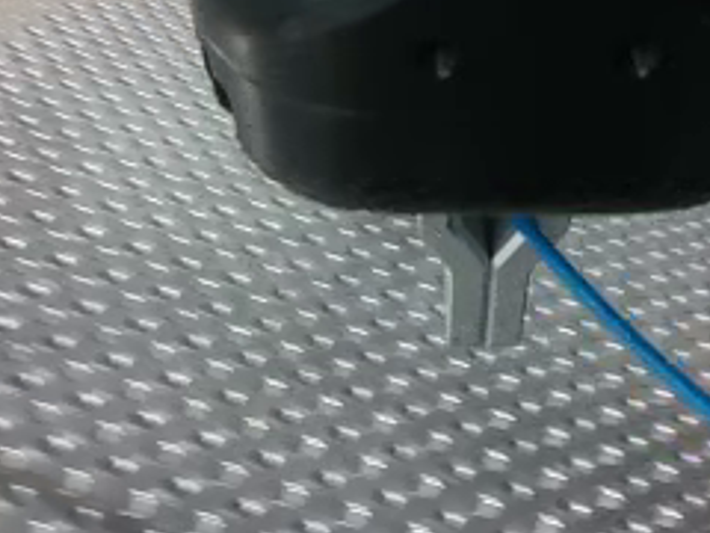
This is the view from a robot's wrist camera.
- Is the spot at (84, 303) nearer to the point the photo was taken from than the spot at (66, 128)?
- Yes.
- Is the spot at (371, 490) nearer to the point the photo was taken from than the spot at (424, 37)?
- No.
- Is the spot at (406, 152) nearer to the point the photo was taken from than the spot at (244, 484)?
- Yes.
